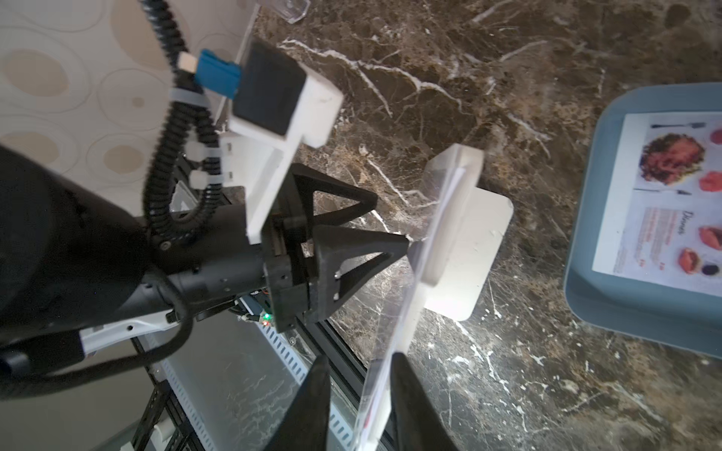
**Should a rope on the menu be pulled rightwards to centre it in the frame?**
no

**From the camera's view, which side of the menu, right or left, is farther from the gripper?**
right

